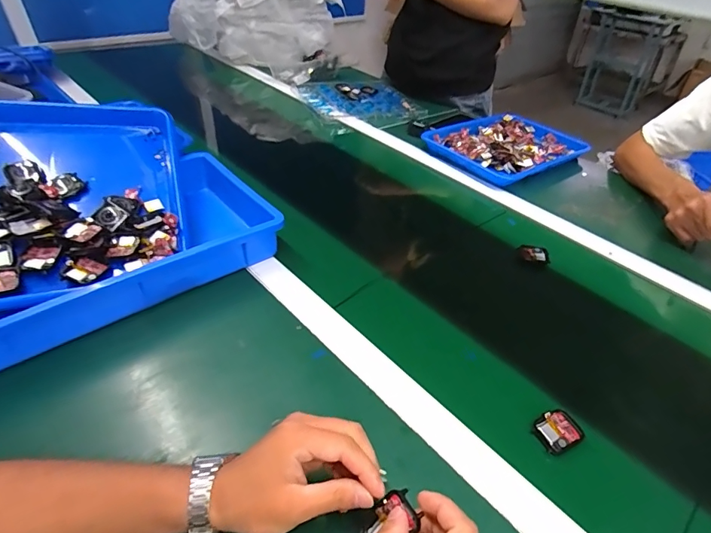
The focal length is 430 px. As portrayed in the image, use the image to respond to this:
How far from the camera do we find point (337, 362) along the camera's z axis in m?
0.469

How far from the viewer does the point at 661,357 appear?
73.2cm

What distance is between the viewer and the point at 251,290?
1.840 feet

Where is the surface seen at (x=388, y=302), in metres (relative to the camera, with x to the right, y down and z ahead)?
(0.045, 0.046, 0.549)

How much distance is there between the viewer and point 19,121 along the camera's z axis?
647mm

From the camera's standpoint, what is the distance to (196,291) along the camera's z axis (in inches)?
21.87

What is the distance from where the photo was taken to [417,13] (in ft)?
3.493

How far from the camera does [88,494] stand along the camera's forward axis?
32.1 centimetres

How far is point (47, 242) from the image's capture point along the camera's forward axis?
538 mm

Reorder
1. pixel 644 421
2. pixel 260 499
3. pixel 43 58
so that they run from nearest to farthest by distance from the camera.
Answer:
pixel 260 499
pixel 644 421
pixel 43 58

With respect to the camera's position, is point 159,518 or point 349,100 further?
point 349,100

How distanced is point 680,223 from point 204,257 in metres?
0.703

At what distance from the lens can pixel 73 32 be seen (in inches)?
71.51

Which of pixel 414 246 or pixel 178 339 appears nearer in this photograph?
pixel 178 339

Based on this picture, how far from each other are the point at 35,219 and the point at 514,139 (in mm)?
839

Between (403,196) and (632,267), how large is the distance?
2.815ft

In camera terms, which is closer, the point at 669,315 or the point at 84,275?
the point at 84,275

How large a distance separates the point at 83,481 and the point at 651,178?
89.7cm

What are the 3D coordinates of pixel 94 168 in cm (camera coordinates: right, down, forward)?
(-39.5, -15.1, 70.8)

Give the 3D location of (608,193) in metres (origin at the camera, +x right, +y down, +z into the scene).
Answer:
(0.494, -0.141, 0.783)

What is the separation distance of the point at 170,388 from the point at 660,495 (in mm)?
473

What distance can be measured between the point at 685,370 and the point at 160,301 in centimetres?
84.9

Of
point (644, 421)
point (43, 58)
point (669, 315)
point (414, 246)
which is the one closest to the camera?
point (644, 421)
